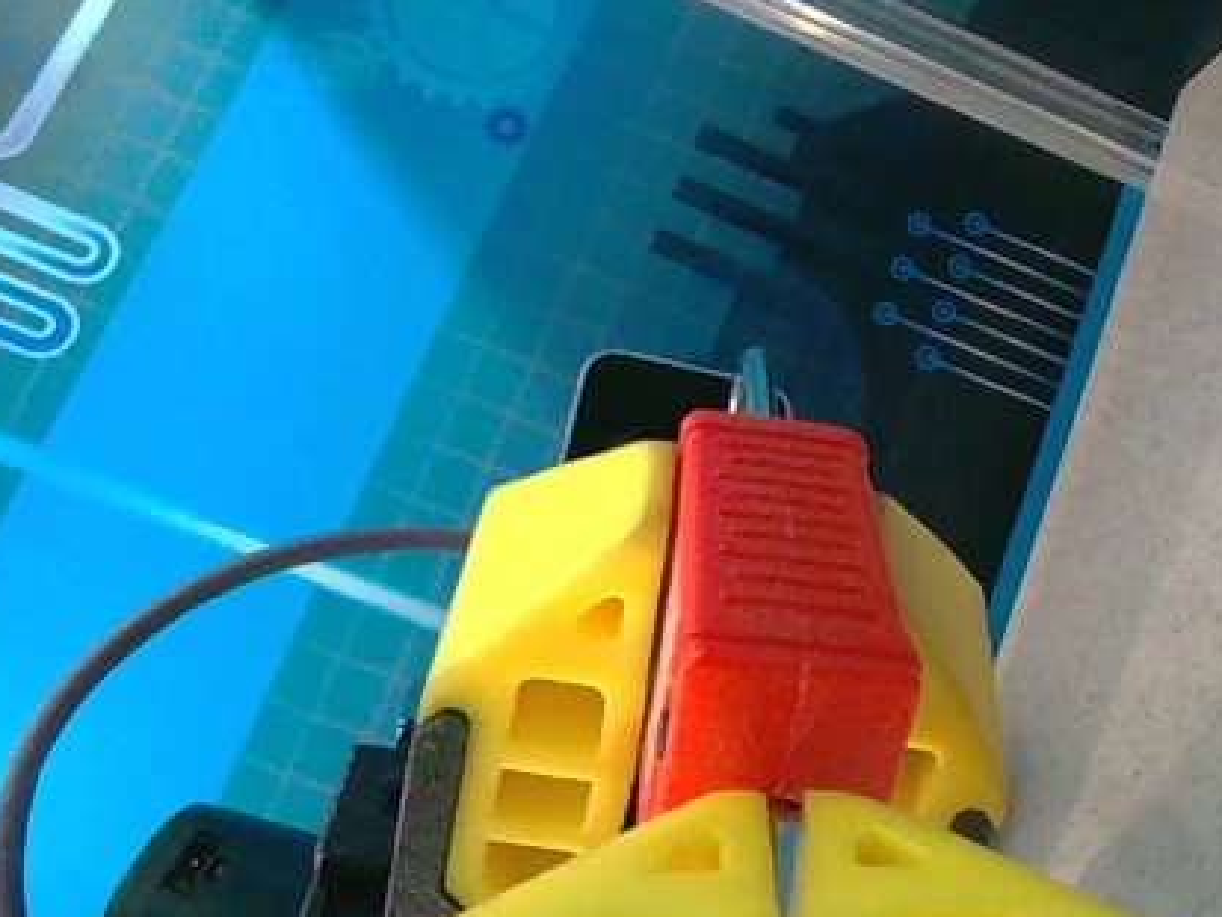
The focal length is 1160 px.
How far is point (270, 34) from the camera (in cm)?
79.2
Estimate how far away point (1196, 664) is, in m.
0.474
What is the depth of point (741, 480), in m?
0.117
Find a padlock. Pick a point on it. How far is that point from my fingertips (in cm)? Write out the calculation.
Where the fingertips would meet: pixel (787, 862), depth: about 9.3 cm
Padlock: pixel (773, 601), depth: about 9.9 cm
Forward = object depth - fingertip depth = 9.9 - 9.3 = 0.6 cm
Right of the fingertips: about -0.1 cm
Down from the fingertips: about -2.0 cm
Total distance = sqrt(forward^2 + right^2 + down^2) = sqrt(0.6^2 + (-0.1)^2 + (-2.0)^2) = 2.1 cm
